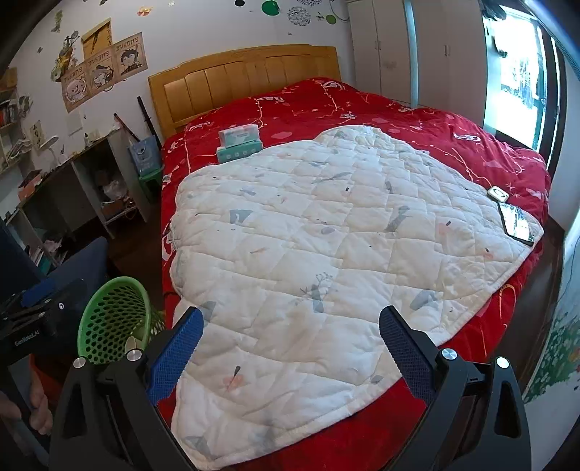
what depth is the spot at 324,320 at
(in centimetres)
about 22.6 cm

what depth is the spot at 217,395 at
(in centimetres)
about 19.1 cm

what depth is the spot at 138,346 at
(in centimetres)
about 46.1 cm

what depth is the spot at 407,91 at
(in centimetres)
about 148.7 cm

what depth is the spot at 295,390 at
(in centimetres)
about 16.6 cm

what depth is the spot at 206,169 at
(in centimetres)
about 61.3 cm

